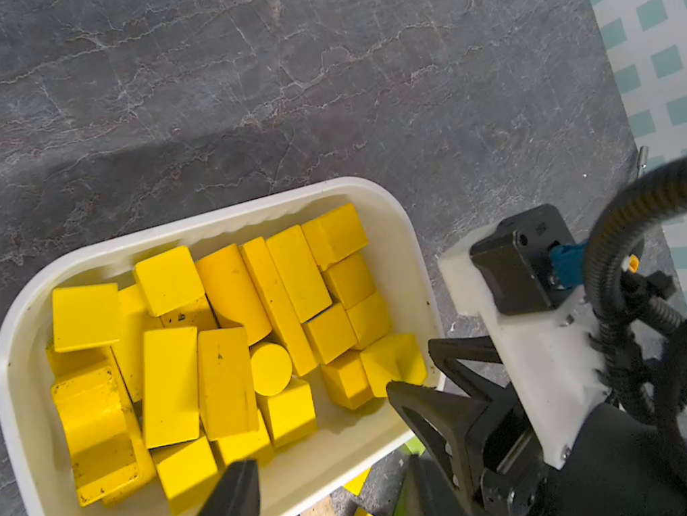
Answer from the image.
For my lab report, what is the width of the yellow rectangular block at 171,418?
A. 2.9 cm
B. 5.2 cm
A

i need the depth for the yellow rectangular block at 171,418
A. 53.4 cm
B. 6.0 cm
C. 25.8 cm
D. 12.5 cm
C

